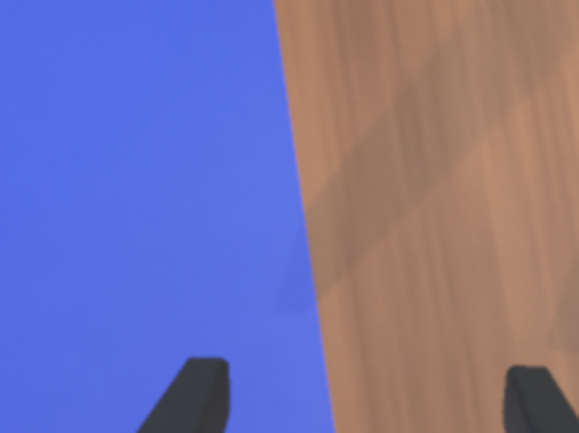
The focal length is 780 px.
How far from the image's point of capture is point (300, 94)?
13.2 cm

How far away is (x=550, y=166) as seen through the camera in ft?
0.410

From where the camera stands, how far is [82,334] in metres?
0.136

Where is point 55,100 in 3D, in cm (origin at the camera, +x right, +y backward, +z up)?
(-4.0, -13.9, 2.0)

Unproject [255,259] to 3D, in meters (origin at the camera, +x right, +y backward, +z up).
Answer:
(-0.006, -0.132, -0.007)

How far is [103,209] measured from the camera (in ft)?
0.449

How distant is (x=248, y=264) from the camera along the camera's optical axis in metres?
0.133

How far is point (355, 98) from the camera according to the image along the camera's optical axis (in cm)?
13.1

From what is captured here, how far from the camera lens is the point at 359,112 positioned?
0.130m

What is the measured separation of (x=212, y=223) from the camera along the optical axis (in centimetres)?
13.4

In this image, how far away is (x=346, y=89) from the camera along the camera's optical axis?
131 millimetres
